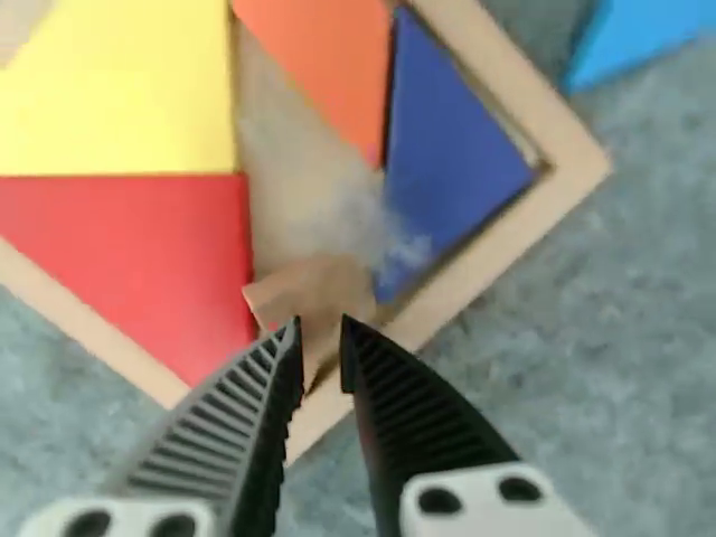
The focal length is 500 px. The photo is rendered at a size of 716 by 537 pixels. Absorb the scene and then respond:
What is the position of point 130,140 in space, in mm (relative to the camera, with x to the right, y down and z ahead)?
(-52, -30, 117)

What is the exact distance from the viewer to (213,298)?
12.5 cm

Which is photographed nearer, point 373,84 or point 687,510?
point 373,84

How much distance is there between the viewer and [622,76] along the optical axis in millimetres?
121

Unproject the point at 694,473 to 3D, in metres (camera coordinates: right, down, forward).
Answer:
(0.101, 0.061, 0.150)

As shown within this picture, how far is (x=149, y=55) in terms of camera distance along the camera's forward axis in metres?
0.113

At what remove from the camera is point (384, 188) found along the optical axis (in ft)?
0.399

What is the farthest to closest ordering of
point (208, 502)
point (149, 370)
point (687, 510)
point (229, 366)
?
point (687, 510) > point (149, 370) > point (229, 366) > point (208, 502)

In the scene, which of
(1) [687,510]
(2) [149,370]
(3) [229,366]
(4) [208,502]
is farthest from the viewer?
(1) [687,510]

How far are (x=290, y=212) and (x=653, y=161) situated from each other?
91 mm

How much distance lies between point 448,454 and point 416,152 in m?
0.066

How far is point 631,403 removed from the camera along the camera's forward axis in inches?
5.64

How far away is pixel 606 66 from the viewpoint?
112 mm

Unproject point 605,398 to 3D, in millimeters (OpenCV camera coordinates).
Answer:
(70, 36, 143)

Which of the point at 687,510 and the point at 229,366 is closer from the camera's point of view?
the point at 229,366

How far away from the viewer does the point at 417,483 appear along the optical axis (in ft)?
0.242

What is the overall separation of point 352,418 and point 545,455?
0.188ft

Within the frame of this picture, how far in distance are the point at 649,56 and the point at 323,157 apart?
0.077 metres

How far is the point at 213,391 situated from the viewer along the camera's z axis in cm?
9.8

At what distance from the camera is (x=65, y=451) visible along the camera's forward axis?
0.142m

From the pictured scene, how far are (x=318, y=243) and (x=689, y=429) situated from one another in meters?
0.120

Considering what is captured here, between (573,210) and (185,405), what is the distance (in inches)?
4.02
